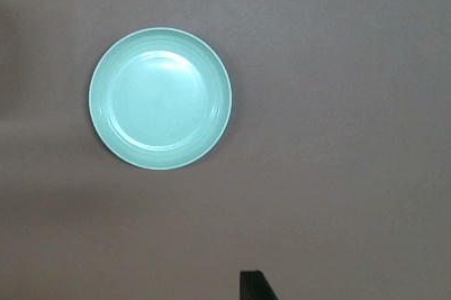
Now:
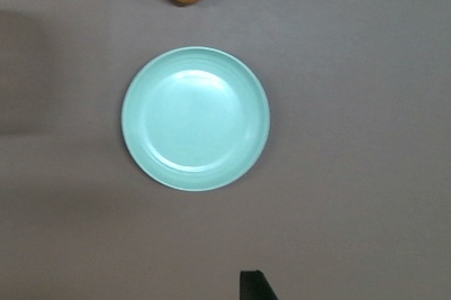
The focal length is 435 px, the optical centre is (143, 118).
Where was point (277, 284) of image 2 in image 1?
[246, 258]
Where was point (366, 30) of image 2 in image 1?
[323, 8]
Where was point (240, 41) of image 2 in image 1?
[202, 21]
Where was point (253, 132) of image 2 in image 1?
[217, 109]
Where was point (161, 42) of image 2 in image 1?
[125, 24]
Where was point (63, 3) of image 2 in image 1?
out of view
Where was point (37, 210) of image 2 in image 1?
[9, 195]
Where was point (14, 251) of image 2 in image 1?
out of view
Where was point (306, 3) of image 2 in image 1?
out of view
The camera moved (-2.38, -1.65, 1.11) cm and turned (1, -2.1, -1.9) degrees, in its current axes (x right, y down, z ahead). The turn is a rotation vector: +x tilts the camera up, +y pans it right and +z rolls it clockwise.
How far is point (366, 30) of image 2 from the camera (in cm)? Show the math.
In image 1: (323, 8)
Lens distortion: small
With the camera's turn undone = (323, 8) rotated by (-1, 2.1, 1.9) degrees = (345, 21)
Parallax in x = 345 - 366 = -21 px
Pixels from centre = 345 - 143 = 202 px
Depth = (focal length · move right - pixels from centre · move ahead) / parallax = (435 · (-2.38) - 202 · 1.11) / (-21) = (-1035.3 - 224.22) / (-21) = -1259.52 / (-21) = 60.0 cm
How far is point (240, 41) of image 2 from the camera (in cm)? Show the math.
In image 1: (202, 21)
Lens distortion: small
With the camera's turn undone = (202, 21) rotated by (-1, 2.1, 1.9) degrees = (221, 31)
Parallax in x = 221 - 240 = -19 px
Pixels from centre = 221 - 143 = 78 px
Depth = (focal length · move right - pixels from centre · move ahead) / parallax = (435 · (-2.38) - 78 · 1.11) / (-19) = (-1035.3 - 86.58) / (-19) = -1121.88 / (-19) = 59.0 cm
